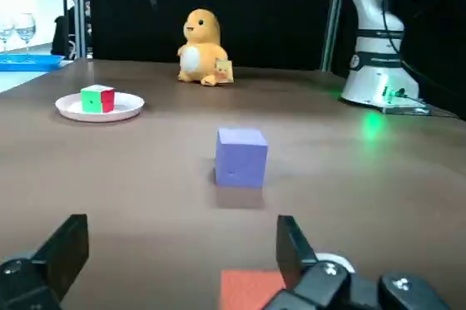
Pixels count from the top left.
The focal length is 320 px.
How far left or right of the fingertips is the purple block at pixel (241, 147) (m)? Roughly is fine. Count right as positive.
Answer: 0.05
How far do the arm's fingertips sit from the orange foam square block at pixel (246, 289) (m)? Roughly is fine.
Answer: 0.06
what depth is the purple block at pixel (241, 147) at
In m, please. Roughly is fine.
Answer: 0.40
